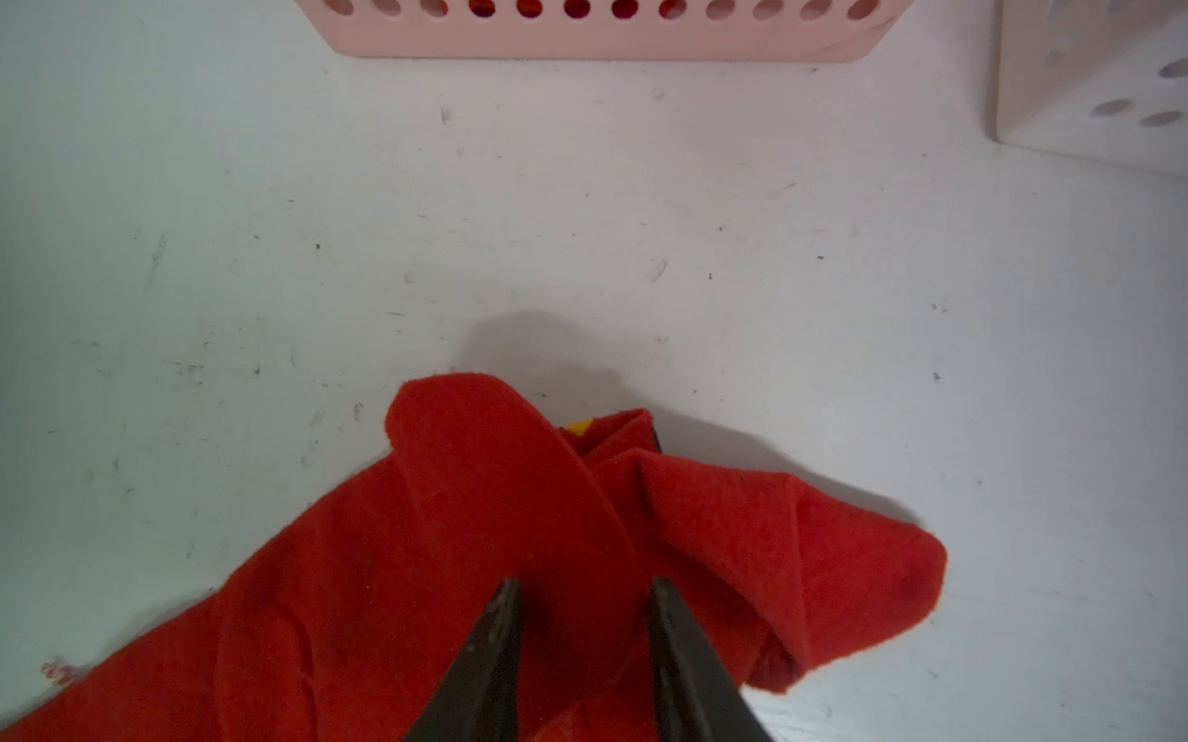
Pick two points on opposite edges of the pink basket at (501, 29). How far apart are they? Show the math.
True span ≈ 18.7 cm
Edge pixels: (318, 30), (886, 30)
Span in pixels = 886 − 318 = 568 px
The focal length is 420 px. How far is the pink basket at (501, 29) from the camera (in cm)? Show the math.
Distance = focal length × true span / span in pixels = 420 × 18.7 / 568 = 13.8 cm
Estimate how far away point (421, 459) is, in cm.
10.2
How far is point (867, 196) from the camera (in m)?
0.144
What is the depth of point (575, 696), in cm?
9.3
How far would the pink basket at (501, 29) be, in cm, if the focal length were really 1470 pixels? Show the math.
Distance = focal length × true span / span in pixels = 1470 × 18.7 / 568 = 48.4 cm
